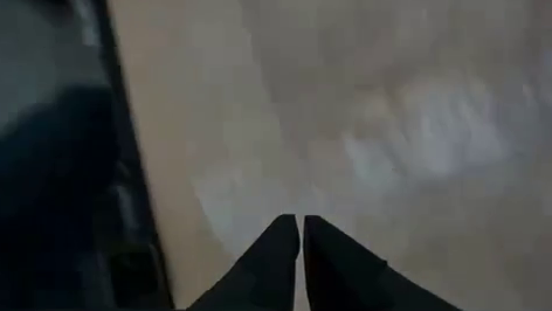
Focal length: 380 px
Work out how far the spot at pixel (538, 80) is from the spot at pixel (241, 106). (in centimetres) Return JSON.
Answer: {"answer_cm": 15.4}
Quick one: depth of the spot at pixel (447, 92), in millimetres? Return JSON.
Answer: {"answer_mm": 190}
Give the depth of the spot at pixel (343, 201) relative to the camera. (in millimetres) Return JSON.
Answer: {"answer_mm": 202}
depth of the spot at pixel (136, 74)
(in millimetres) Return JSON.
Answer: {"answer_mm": 284}
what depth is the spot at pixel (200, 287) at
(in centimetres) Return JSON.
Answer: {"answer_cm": 22.5}
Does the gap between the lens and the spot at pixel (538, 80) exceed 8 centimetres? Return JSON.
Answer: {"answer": true}
